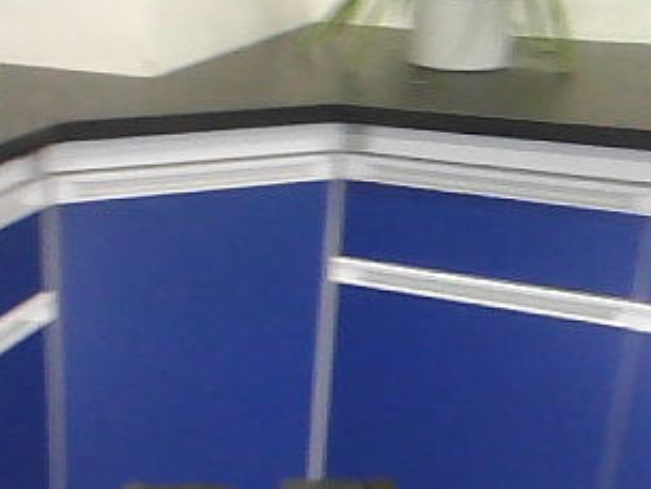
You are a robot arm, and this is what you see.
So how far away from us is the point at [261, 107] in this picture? Its depth is about 1.28 m.
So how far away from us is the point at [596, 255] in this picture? Its depth is about 1.29 m.
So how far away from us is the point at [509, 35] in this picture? Its depth is about 1.56 m.
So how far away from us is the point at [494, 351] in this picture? Its depth is about 1.37 m.
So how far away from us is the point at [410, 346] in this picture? Its depth is about 1.40 m.
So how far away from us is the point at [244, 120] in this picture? Its depth is about 1.28 m.
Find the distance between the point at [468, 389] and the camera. About 1.40 m from the camera.
